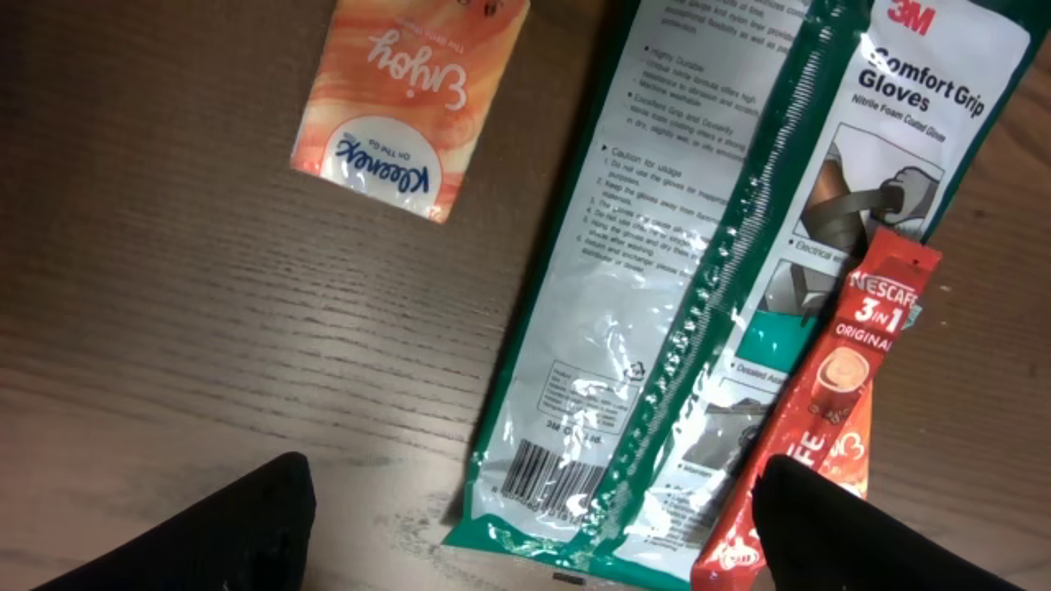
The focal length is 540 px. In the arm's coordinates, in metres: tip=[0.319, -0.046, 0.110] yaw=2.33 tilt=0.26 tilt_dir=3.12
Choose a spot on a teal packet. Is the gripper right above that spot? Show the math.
Teal packet: at (644, 371)
Going straight down, the gripper lands at: (469, 298)
Offset right in the image ≈ 0.063 m
Offset up in the image ≈ -0.022 m
Image right, in the arm's axes = (cos(yaw), sin(yaw)) = (cos(2.33), sin(2.33)) = (-0.688, 0.725)
Image up, in the arm's axes = (-sin(yaw), cos(yaw)) = (-0.725, -0.688)
Move = offset right × image right + offset up × image up = 0.063 × (-0.688, 0.725) + (-0.022) × (-0.725, -0.688) = (-0.027, 0.061) m
Goal = tip + move = (0.319, -0.046) + (-0.027, 0.061) = (0.292, 0.015) m
Distance to move = √((-0.027)² + 0.061²) = 0.067 m
Lined up (within 0.02 m)? 0.067 ≥ 0.02, so no
